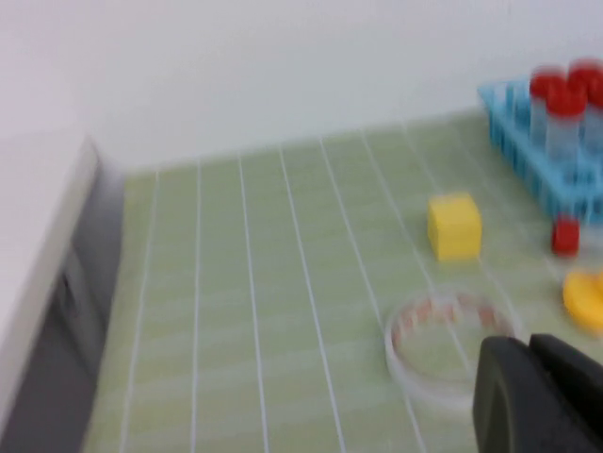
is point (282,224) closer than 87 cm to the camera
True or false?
True
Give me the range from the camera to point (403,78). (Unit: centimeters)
72 cm
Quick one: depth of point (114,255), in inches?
32 in
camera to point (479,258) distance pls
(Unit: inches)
21 in
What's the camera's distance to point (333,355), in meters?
0.46 m
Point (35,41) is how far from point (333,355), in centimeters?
49 cm
